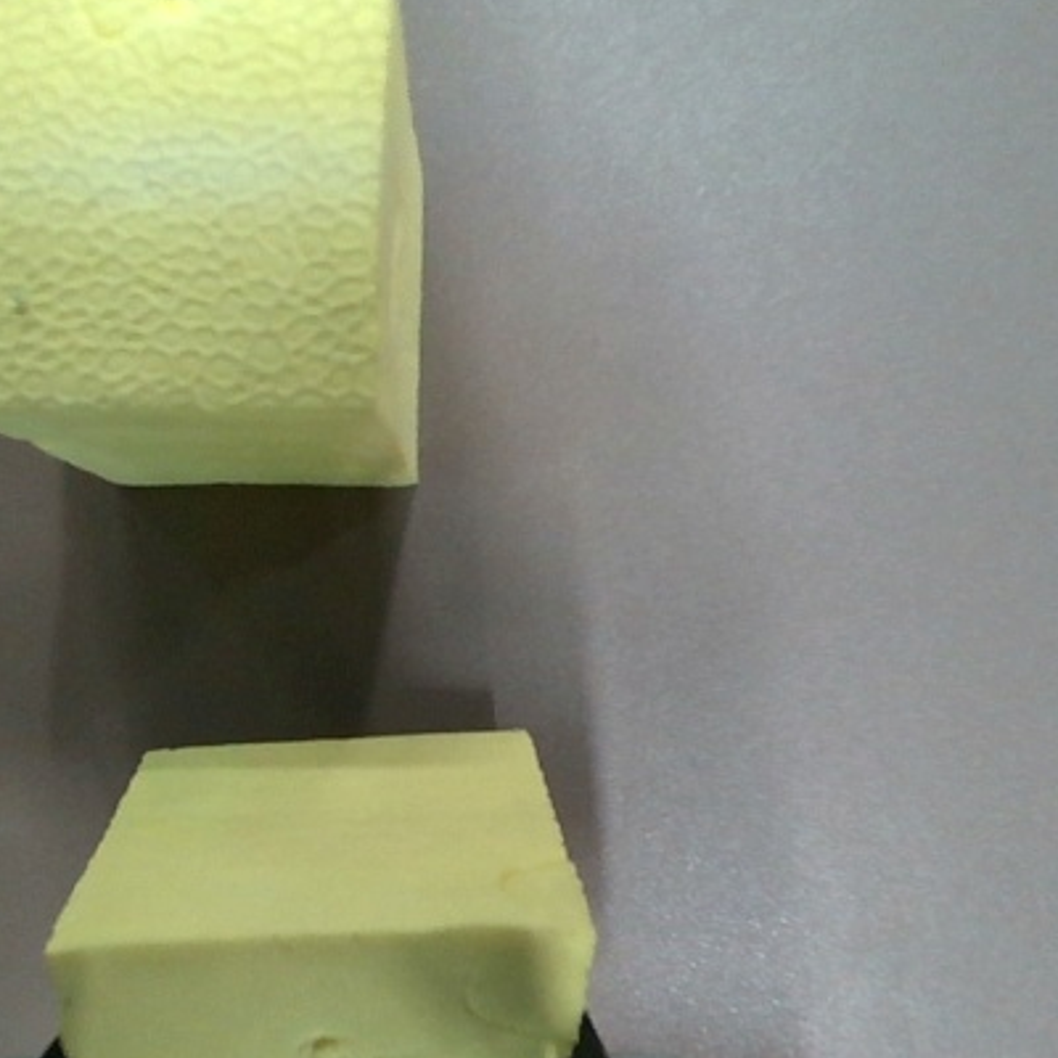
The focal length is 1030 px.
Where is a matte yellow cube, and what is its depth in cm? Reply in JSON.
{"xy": [324, 945], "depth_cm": 11.0}
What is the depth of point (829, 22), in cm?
19.2
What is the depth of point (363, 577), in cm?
19.4
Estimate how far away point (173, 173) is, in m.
0.14
